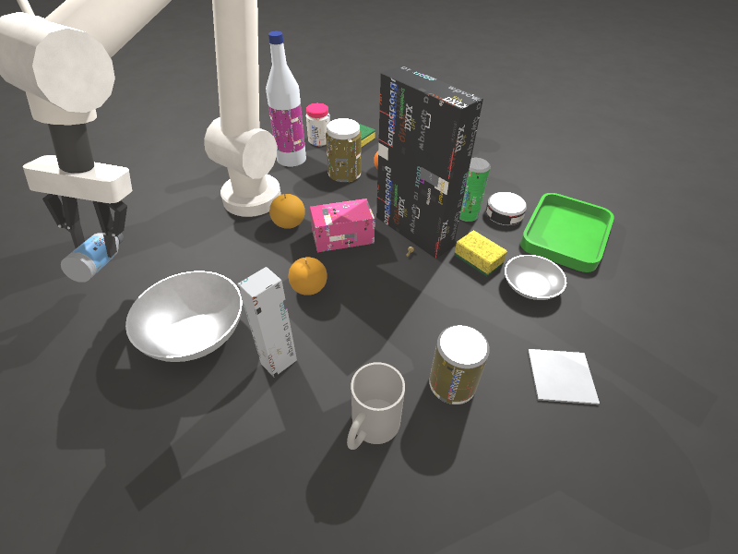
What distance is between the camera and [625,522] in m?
0.57

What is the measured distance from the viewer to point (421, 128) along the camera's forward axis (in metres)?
0.76

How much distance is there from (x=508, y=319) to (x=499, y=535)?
358 millimetres

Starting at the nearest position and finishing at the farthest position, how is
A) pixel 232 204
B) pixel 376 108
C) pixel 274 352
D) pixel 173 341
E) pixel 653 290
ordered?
pixel 274 352 → pixel 173 341 → pixel 653 290 → pixel 232 204 → pixel 376 108

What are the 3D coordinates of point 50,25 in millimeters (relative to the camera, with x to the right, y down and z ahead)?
(-395, -311, 551)

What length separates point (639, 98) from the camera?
143.5cm

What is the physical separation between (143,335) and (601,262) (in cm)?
87.1

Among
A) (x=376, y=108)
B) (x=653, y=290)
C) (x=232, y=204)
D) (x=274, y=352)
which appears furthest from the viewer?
(x=376, y=108)

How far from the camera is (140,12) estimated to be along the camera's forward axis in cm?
62.5

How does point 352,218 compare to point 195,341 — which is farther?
point 352,218

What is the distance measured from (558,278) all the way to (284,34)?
1.55 metres

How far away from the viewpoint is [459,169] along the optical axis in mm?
775

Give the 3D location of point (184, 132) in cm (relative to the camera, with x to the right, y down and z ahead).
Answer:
(-51.8, -40.6, 125.2)

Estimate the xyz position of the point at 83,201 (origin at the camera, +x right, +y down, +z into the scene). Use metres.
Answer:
(-0.659, -0.174, 1.027)

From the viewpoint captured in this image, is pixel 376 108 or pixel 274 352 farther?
pixel 376 108

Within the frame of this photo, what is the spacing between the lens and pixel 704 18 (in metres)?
2.01

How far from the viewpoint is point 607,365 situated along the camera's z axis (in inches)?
29.01

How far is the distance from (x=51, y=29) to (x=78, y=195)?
0.738 feet

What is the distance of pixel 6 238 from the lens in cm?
93.6

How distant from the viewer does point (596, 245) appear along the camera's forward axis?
3.077ft

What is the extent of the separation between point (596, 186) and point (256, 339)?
89.7cm

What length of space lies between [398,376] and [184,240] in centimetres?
58.2

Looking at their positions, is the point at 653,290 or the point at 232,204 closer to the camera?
the point at 653,290
